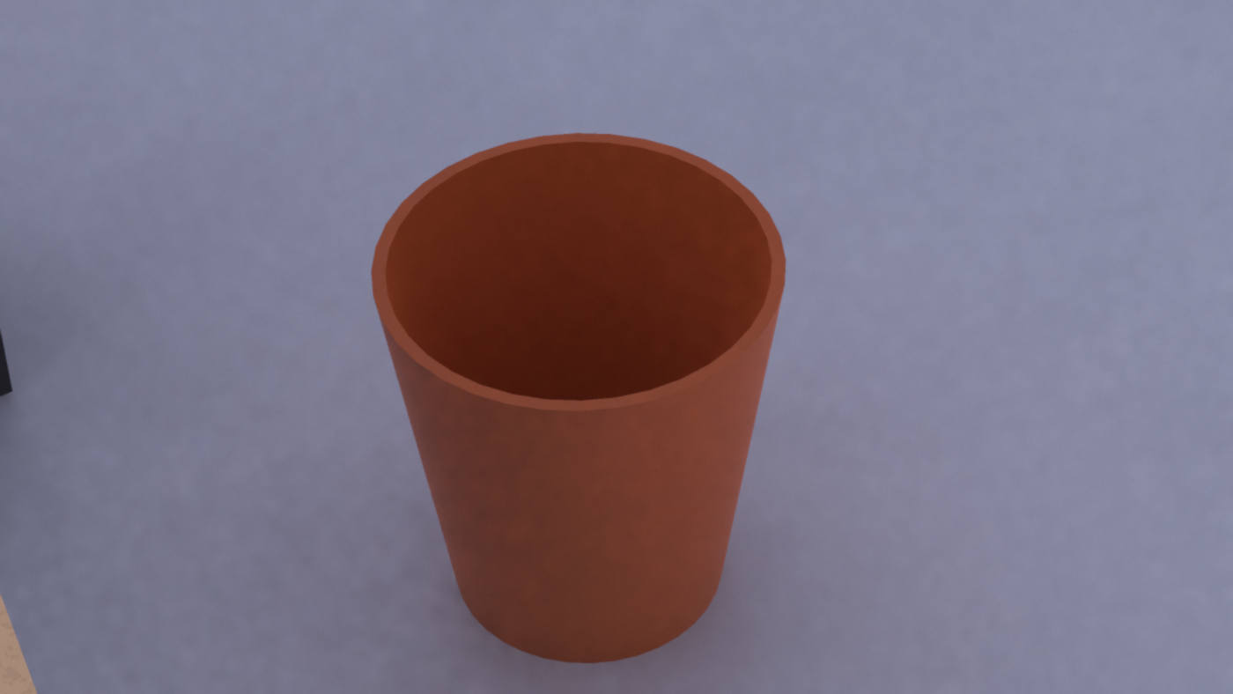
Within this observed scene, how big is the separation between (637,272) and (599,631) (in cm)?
8.2

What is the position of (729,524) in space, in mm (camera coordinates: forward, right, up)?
(754, 25, -40)

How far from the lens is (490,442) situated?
700 mm

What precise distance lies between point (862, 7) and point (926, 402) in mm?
157

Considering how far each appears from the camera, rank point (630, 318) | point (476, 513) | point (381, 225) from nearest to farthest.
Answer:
point (476, 513), point (630, 318), point (381, 225)

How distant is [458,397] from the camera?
694 millimetres

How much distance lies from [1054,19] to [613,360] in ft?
0.691

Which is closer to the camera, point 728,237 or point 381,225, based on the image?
point 728,237

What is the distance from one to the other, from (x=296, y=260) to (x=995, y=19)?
209 millimetres

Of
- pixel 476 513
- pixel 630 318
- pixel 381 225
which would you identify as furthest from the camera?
pixel 381 225

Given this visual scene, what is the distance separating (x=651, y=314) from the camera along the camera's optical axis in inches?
30.27

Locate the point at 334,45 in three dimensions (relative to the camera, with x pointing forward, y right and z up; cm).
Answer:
(92.3, -7.7, 8.3)

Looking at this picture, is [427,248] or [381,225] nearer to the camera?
[427,248]

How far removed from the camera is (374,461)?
80.5cm

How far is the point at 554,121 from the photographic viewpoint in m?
0.897

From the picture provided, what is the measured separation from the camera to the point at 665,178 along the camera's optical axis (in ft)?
2.449

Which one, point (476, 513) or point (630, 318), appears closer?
point (476, 513)

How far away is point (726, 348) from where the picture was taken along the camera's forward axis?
75.4 centimetres

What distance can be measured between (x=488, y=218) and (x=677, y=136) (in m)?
0.150

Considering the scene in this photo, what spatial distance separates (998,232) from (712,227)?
5.50 inches

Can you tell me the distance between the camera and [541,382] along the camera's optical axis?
0.782m

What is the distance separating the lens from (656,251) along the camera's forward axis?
75.8 centimetres

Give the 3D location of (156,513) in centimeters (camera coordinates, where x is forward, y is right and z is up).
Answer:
(79.4, -10.8, -3.9)
